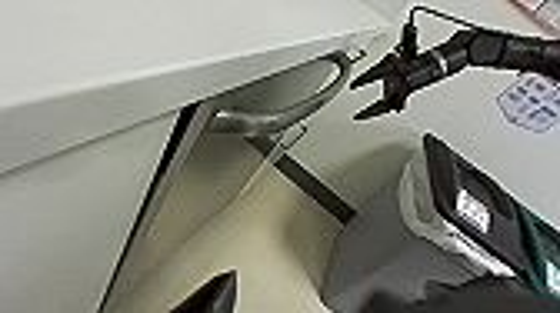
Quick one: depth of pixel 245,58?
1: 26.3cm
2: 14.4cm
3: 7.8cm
1
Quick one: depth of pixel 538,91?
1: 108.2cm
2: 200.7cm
1
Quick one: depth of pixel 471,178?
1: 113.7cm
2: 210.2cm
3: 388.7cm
1
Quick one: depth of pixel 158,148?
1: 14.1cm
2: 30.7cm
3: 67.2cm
2
